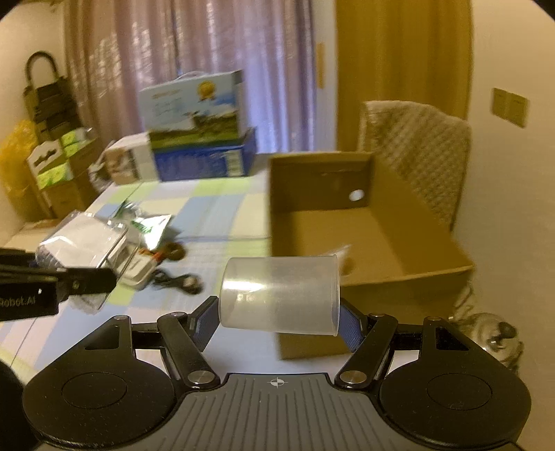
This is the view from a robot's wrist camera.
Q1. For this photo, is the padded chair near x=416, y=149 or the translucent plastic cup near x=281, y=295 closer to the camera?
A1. the translucent plastic cup

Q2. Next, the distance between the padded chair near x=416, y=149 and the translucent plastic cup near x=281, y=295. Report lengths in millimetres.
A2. approximately 822 mm

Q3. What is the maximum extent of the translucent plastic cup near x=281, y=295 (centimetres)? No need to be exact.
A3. approximately 6 cm

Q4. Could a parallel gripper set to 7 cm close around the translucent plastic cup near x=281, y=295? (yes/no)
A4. yes

